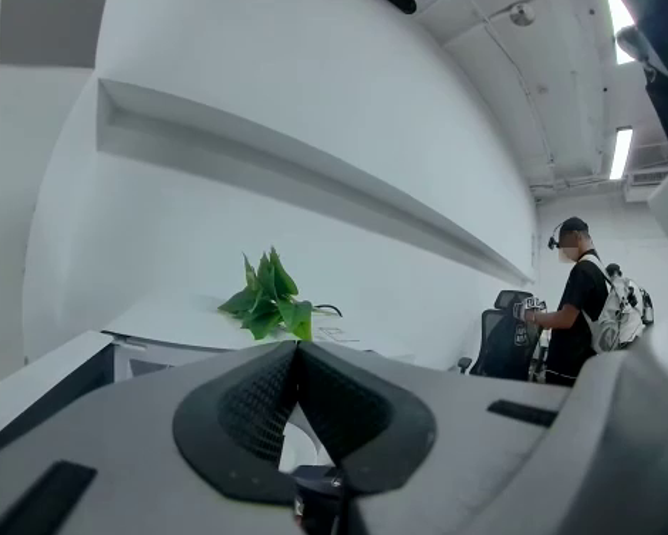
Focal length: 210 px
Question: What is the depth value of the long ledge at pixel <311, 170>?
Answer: The camera sees the long ledge at pixel <311, 170> at a depth of 29.7 in.

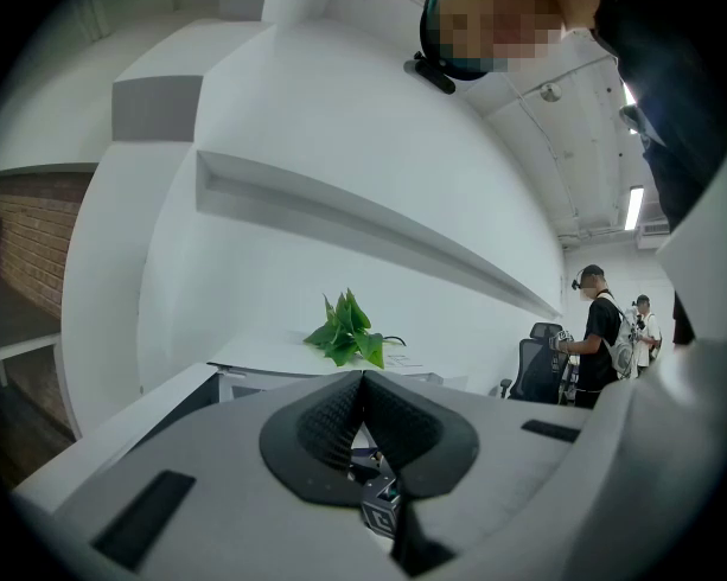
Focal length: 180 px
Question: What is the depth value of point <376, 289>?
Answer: The camera sees point <376, 289> at a depth of 31.6 in.

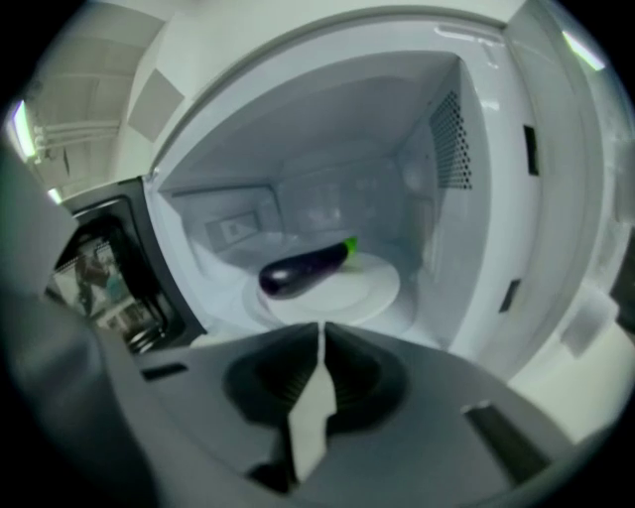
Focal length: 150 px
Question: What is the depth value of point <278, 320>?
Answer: The camera sees point <278, 320> at a depth of 5.8 in.

